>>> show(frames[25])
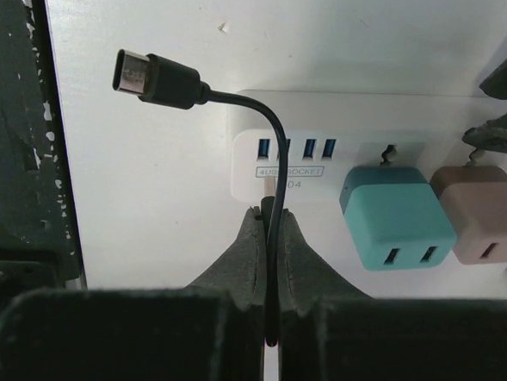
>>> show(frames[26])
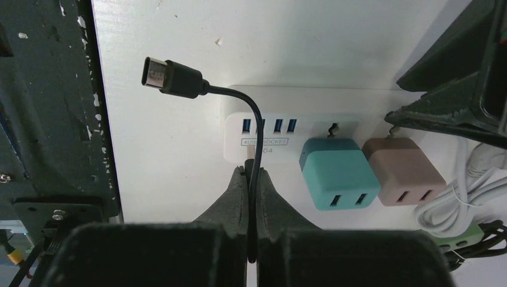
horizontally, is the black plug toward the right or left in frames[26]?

left

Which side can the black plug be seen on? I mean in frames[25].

left

